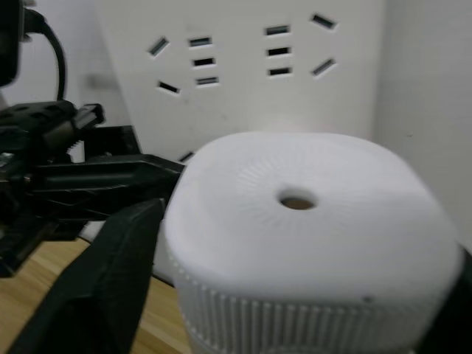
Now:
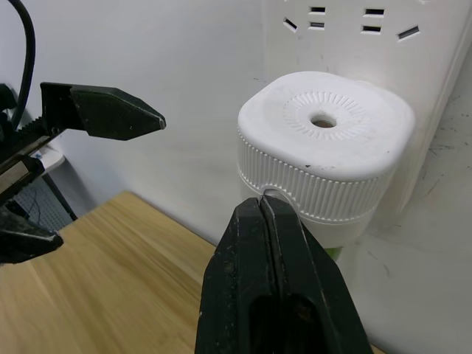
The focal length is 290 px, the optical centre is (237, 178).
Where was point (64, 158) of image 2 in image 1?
out of view
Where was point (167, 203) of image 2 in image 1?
hidden
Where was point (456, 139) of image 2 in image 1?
hidden
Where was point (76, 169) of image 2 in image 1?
out of view
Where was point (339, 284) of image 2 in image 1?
on the gripper
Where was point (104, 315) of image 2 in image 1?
out of view
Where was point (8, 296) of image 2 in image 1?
out of view
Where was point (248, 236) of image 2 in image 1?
on the gripper
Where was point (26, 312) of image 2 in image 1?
out of view
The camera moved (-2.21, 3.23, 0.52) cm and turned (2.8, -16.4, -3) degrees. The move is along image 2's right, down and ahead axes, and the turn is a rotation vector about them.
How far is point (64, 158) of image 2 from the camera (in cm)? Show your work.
Same point in image 1: out of view, so can't triangulate
Depth by eye ≈ 80.7 cm
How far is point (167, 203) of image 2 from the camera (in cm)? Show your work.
Same point in image 1: hidden, so can't triangulate
Depth by eye ≈ 47.3 cm
